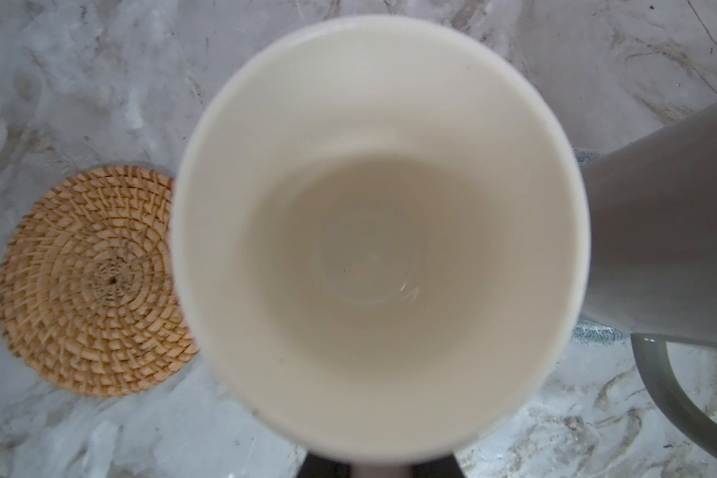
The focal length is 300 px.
Q: the dark grey mug @ (704, 197) relative to the jaws, all three axes please
No need to be exact. Reply in plain English.
A: Looks like 88 mm right, 60 mm up and 14 mm forward.
Q: side-to-side offset of the tan woven coaster @ (90, 313) from fingertips
No need to be exact. Reply in plain English.
A: I'd say 141 mm left.
Q: distance camera the tan woven coaster @ (90, 313)
No need to be exact. Reply in plain English.
A: 151 mm.
